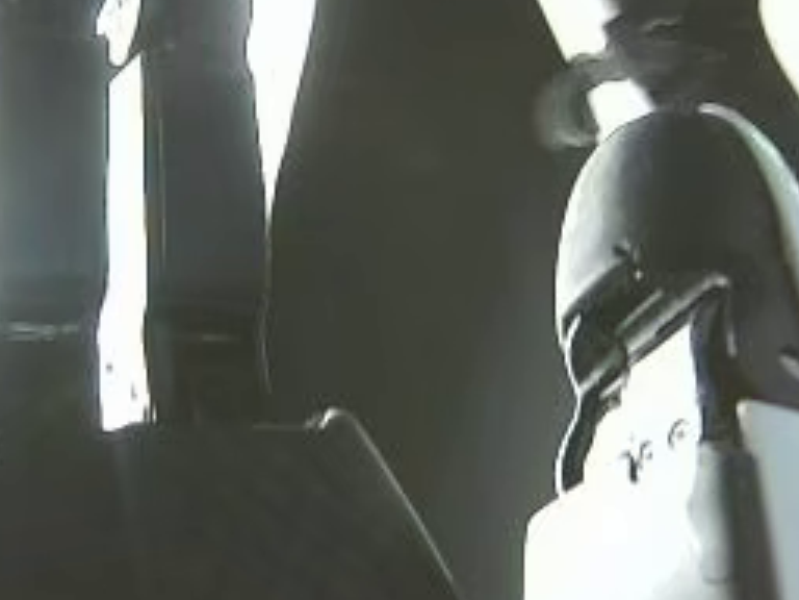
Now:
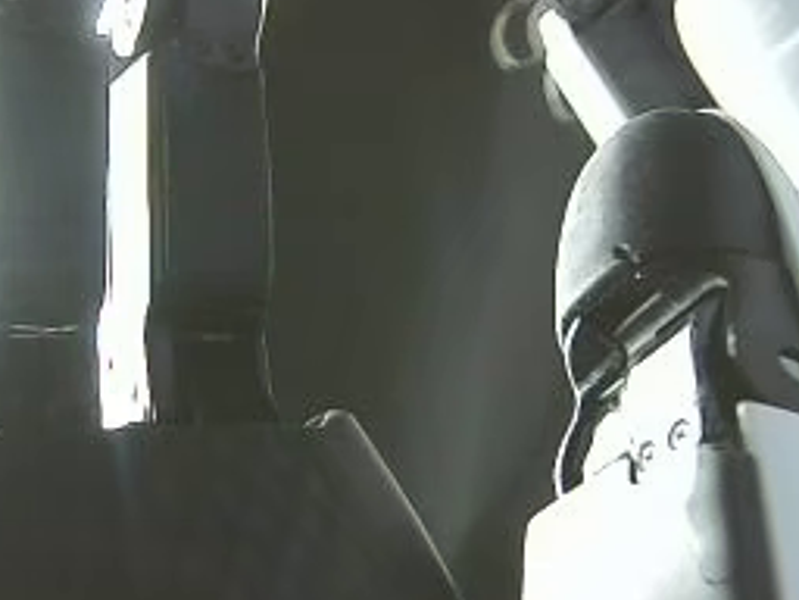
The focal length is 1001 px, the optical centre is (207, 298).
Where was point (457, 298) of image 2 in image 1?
[541, 351]
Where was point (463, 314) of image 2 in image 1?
[548, 368]
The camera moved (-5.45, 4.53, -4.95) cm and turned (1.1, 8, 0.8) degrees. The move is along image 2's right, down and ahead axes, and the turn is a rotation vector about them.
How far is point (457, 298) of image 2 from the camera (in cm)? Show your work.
Match in image 1: (541, 351)
Lens distortion: small
With the camera's turn undone = (541, 351) rotated by (-1.1, -8, -0.8) degrees = (393, 365)
Parallax in y = 365 − 298 = 67 px
Pixels from centre = 365 − 298 = 67 px
Depth = (focal length × move down − pixels from centre × move ahead) / parallax = (1001 × 4.53 − 67 × (-4.95)) / 67 = (4534.53 − (-331.65)) / 67 = 4866.18 / 67 = 72.6 cm
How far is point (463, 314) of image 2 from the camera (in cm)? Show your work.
Match in image 1: (548, 368)
Lens distortion: small
With the camera's turn undone = (548, 368) rotated by (-1.1, -8, -0.8) degrees = (400, 381)
Parallax in y = 381 − 314 = 67 px
Pixels from centre = 381 − 298 = 83 px
Depth = (focal length × move down − pixels from centre × move ahead) / parallax = (1001 × 4.53 − 83 × (-4.95)) / 67 = (4534.53 − (-410.85)) / 67 = 4945.38 / 67 = 73.8 cm
